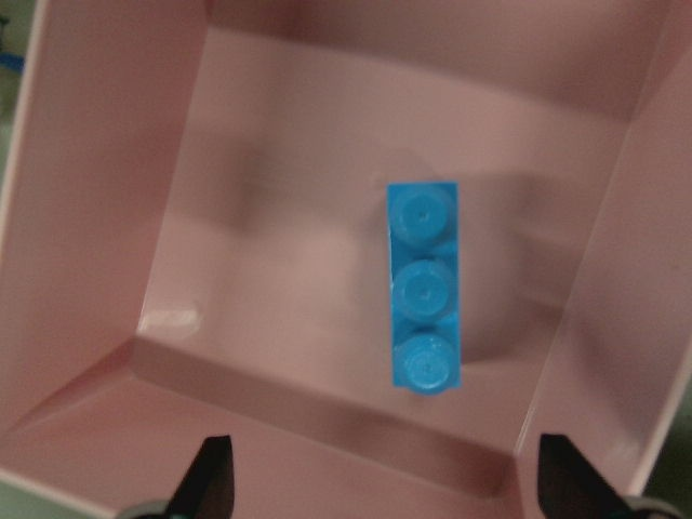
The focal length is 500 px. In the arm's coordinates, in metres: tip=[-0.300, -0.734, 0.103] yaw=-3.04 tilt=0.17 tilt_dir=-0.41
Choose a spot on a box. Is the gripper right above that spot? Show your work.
Box: pixel (208, 151)
Spot straight below the gripper: (398, 390)
Offset right in the image ≈ -0.105 m
Offset up in the image ≈ 0.115 m
Image right, in the arm's axes = (cos(yaw), sin(yaw)) = (cos(-3.04), sin(-3.04)) = (-0.995, -0.101)
Image up, in the arm's axes = (-sin(yaw), cos(yaw)) = (0.101, -0.995)
Move = offset right * image right + offset up * image up = -0.105 * (-0.995, -0.101) + 0.115 * (0.101, -0.995) = (0.116, -0.104) m
Goal = tip + move = (-0.300, -0.734) + (0.116, -0.104) = (-0.184, -0.838) m
Length of the move = sqrt(0.116^2 + (-0.104)^2) = 0.156 m
Lined up (within 0.02 m)? 0.156 >= 0.02, so no
